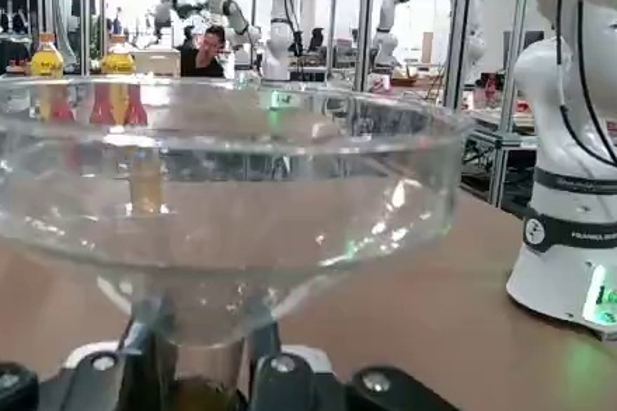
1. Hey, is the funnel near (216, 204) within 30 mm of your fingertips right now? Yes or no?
No
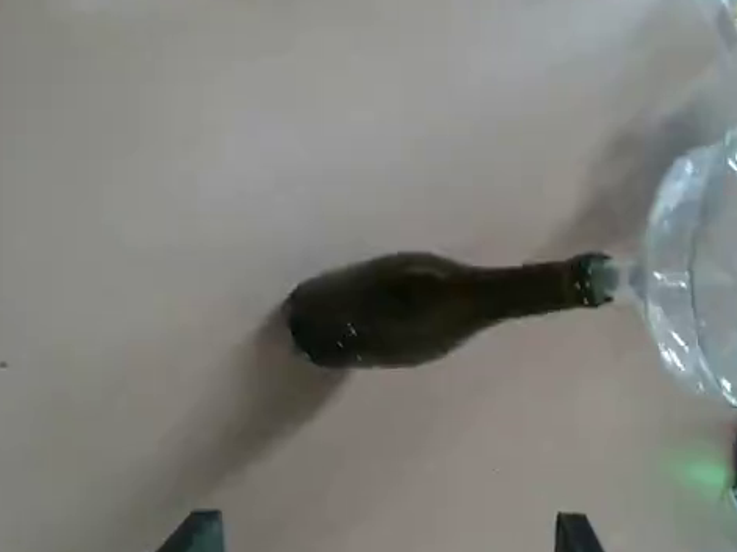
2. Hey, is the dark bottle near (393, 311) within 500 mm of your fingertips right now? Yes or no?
Yes
